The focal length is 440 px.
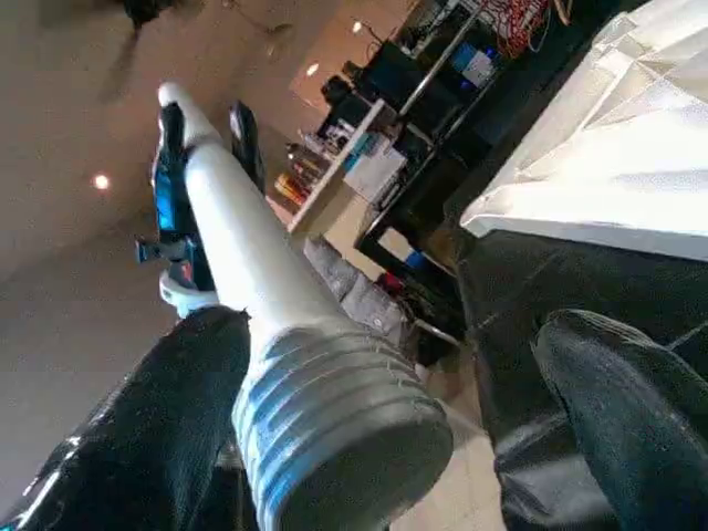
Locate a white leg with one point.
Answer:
(256, 278)

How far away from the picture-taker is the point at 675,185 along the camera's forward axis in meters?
0.289

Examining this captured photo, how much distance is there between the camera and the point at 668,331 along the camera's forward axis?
0.822ft

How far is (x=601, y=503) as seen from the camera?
21.9 cm

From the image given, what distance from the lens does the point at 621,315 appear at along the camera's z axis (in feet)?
0.935
